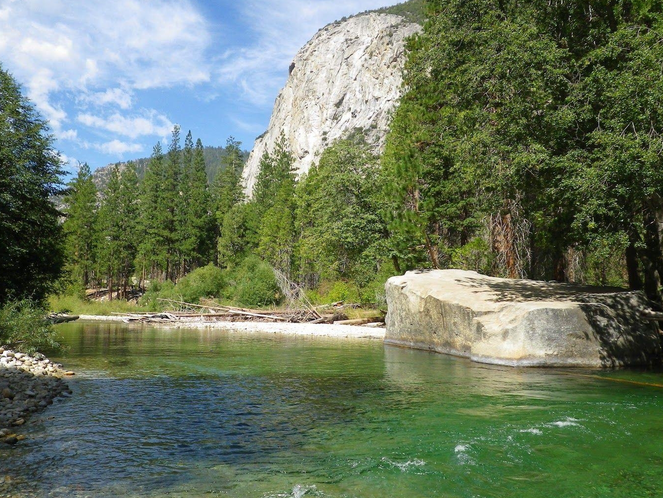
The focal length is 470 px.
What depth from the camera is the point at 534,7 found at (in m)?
13.3

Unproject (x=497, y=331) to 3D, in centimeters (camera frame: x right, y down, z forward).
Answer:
(431, 214, 1243)

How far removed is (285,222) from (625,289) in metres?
34.4

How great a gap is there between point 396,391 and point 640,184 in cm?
658

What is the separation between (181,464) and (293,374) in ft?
19.6

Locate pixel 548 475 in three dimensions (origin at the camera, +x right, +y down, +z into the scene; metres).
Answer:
(2.30, 2.40, 5.15)

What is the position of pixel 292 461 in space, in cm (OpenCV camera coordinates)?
(-46, 247, 550)

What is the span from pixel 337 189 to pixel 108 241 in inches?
1431

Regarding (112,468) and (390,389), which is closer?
(112,468)

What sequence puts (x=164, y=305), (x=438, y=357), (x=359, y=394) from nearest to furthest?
1. (x=359, y=394)
2. (x=438, y=357)
3. (x=164, y=305)

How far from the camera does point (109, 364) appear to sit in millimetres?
12865

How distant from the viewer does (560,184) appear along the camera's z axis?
1090 centimetres

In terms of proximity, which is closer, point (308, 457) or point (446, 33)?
point (308, 457)

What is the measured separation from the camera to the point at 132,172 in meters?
57.2

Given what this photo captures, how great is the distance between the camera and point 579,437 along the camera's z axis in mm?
6309

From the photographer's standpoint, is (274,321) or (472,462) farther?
(274,321)

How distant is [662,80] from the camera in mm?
9633

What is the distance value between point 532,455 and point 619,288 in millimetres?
10304

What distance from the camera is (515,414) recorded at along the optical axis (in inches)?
293

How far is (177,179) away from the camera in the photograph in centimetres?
6713

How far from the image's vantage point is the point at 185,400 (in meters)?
8.57

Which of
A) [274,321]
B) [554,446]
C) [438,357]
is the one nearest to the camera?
[554,446]

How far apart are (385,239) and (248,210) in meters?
32.8
